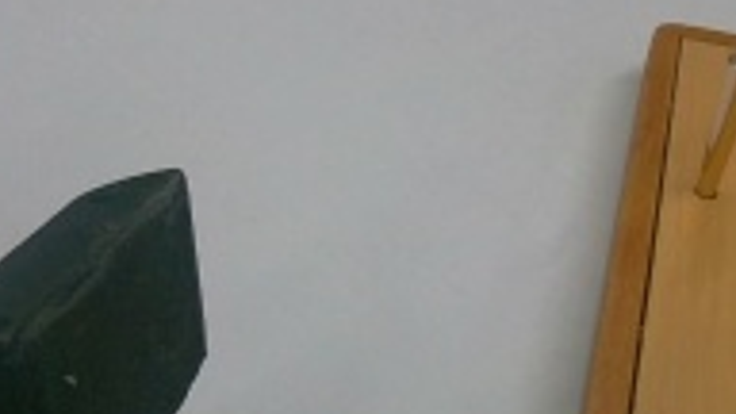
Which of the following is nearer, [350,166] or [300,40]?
[350,166]

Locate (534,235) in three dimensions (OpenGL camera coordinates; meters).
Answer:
(0.047, -0.008, -0.231)

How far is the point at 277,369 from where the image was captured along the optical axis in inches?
7.82

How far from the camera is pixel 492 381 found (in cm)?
19.5

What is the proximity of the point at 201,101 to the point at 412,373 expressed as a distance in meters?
0.13

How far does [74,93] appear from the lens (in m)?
0.29

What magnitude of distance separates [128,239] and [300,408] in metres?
0.11

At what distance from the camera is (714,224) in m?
0.20

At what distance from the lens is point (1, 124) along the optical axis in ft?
0.90

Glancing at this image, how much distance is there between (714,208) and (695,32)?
0.09m

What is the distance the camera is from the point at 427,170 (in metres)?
0.25

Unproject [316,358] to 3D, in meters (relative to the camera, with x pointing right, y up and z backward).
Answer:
(-0.012, -0.037, -0.201)

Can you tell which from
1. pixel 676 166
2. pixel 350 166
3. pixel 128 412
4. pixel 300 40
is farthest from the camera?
pixel 300 40

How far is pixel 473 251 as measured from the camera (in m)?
0.23

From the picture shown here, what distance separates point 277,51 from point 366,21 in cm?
3.8

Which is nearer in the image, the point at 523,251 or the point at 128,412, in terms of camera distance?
the point at 128,412

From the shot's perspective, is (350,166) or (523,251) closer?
(523,251)

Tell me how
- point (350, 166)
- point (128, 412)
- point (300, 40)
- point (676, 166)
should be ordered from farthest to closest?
point (300, 40), point (350, 166), point (676, 166), point (128, 412)

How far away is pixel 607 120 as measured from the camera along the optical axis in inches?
10.64

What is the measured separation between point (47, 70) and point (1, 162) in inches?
1.95

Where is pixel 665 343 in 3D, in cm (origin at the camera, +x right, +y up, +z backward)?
(6.6, -3.0, -17.7)

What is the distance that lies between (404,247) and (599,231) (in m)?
0.06

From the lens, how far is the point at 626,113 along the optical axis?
10.78 inches
